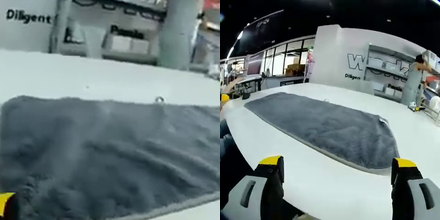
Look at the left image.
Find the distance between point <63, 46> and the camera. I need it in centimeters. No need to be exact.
227 cm

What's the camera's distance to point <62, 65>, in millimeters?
890 mm

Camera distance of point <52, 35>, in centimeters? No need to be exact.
262 cm

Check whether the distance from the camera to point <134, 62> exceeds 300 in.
No

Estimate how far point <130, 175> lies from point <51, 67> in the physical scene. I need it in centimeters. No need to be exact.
63 cm

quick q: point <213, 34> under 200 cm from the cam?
No

